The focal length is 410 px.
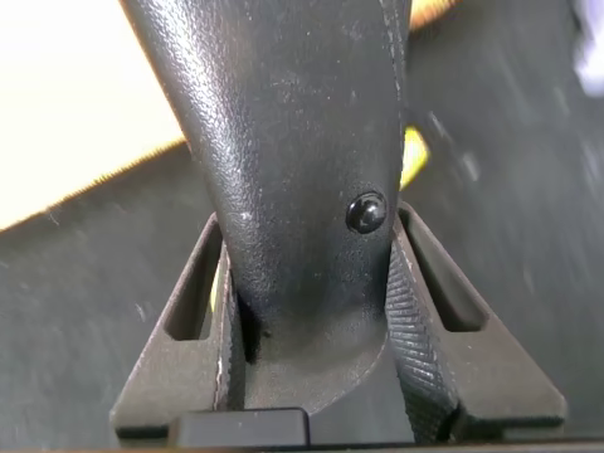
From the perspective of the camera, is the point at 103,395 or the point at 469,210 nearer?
the point at 469,210

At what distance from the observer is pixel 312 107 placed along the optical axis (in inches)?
3.00

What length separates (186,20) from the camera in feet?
0.211

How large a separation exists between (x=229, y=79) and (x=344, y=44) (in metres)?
0.022

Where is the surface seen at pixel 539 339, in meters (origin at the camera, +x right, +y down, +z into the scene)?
(0.161, 0.077, 0.288)

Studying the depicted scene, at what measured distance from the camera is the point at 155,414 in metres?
0.066

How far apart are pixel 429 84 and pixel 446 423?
0.786 feet

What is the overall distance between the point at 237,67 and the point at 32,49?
279 millimetres

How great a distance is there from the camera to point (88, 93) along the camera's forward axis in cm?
26.9

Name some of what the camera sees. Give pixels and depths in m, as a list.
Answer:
- pouch (282, 140): 0.077 m

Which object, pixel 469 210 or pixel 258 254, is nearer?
pixel 258 254

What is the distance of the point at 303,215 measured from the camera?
0.285ft

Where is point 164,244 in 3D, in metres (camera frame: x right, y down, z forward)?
(-0.100, 0.013, 0.287)

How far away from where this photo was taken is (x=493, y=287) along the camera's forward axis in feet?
0.932

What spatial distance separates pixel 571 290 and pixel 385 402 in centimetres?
14.7

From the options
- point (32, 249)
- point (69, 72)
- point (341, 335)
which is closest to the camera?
point (341, 335)

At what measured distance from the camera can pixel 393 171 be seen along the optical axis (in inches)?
3.58

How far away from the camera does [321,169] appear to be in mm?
83
